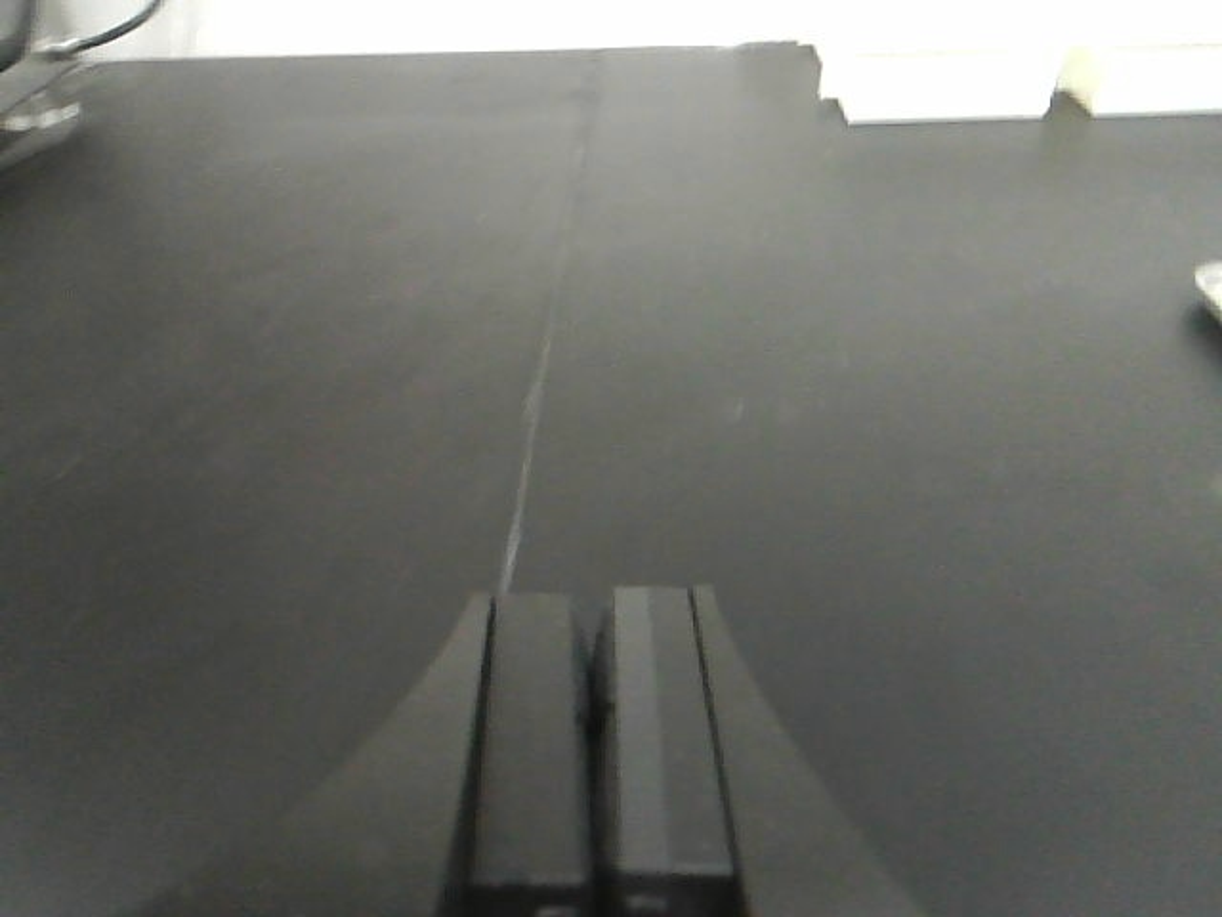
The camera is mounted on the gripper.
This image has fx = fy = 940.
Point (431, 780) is 15.6 cm above the table.
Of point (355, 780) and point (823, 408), point (355, 780) is higher.
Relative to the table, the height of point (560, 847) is 15.3 cm.
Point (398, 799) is 15.7 cm above the table.
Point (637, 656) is 14.7 cm above the table.
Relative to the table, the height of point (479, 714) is 15.1 cm.
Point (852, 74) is 3.4 cm above the table.
